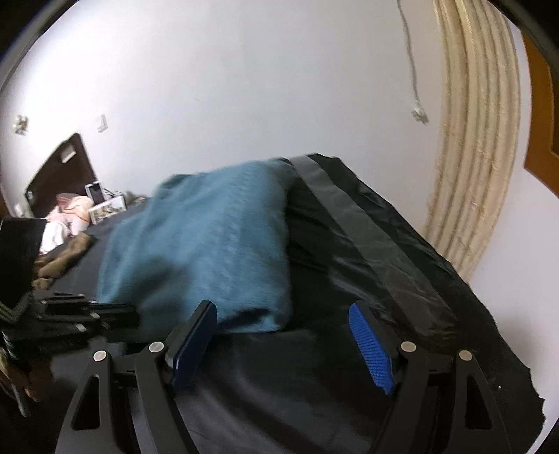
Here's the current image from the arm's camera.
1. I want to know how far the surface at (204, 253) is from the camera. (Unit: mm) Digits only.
181
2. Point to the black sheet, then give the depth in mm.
(384, 244), 242 mm
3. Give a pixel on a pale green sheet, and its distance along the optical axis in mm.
Not in view
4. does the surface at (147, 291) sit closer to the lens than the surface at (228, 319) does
Nope
